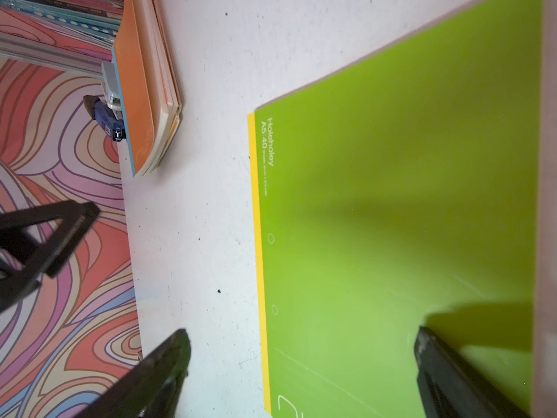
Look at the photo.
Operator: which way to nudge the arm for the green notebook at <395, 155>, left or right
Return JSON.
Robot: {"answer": "right"}
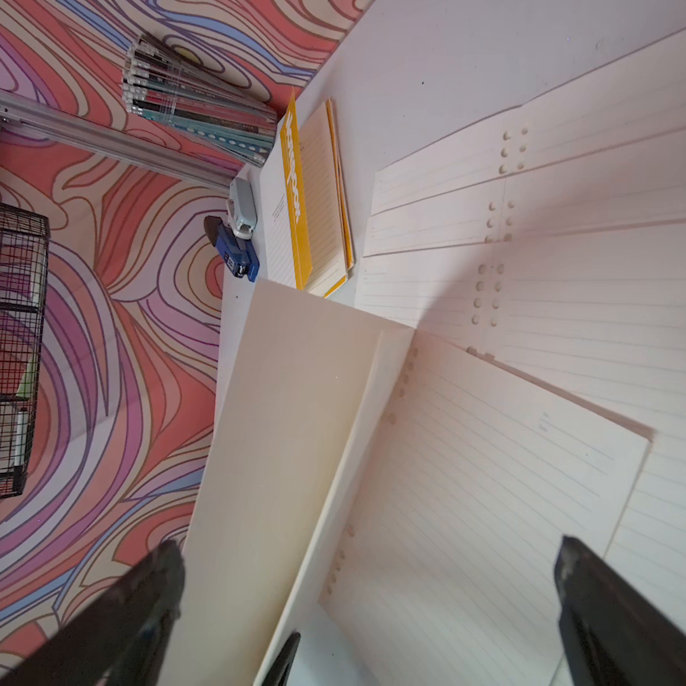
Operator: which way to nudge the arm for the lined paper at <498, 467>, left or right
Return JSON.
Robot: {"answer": "right"}
